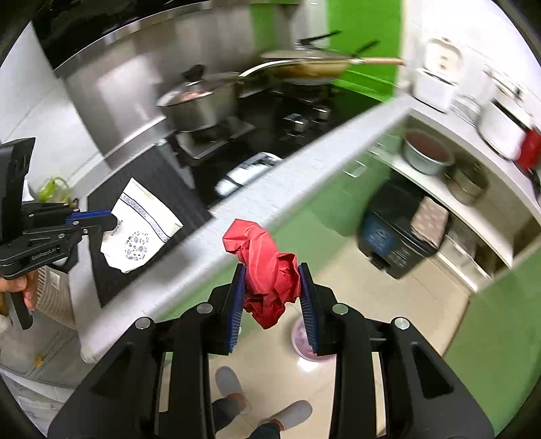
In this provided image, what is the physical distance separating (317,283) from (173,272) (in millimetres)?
874

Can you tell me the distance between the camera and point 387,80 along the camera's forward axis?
62.5 cm

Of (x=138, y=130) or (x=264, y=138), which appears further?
(x=138, y=130)

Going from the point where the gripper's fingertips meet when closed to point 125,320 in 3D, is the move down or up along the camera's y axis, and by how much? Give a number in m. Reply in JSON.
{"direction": "down", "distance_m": 0.141}

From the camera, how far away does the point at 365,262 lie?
3.536 ft

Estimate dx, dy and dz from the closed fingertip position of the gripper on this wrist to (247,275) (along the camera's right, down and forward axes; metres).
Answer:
(-0.014, -0.004, -0.013)

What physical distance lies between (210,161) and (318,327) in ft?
1.526

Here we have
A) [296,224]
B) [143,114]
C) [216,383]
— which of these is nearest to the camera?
[296,224]

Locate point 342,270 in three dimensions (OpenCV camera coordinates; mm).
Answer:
(396, 284, 1070)

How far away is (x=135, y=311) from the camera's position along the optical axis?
276mm

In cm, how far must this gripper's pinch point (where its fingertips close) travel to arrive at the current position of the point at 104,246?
18.5

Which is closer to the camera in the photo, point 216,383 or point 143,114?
point 143,114

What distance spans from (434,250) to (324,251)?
19.63 inches

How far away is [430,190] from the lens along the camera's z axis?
791mm

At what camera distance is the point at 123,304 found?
28.3 cm

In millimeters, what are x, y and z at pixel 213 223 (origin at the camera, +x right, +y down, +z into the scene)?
(-101, 9, 367)

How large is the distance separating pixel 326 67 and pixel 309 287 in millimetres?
641

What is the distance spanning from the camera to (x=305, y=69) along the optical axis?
492 mm

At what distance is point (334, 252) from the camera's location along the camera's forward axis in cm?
103.0

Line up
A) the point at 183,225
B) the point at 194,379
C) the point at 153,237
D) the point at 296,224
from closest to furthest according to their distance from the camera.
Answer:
1. the point at 194,379
2. the point at 153,237
3. the point at 183,225
4. the point at 296,224

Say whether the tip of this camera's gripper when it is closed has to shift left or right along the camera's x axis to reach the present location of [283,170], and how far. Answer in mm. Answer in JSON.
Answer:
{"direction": "right", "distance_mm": 28}

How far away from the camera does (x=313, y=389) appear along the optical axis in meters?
0.719

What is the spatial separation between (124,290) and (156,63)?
25.48 inches

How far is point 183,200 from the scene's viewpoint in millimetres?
409

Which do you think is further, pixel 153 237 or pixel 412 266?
pixel 412 266

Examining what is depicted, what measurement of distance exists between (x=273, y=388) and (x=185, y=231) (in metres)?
0.887

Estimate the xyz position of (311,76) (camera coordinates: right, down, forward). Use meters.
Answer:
(0.128, -0.437, 0.525)
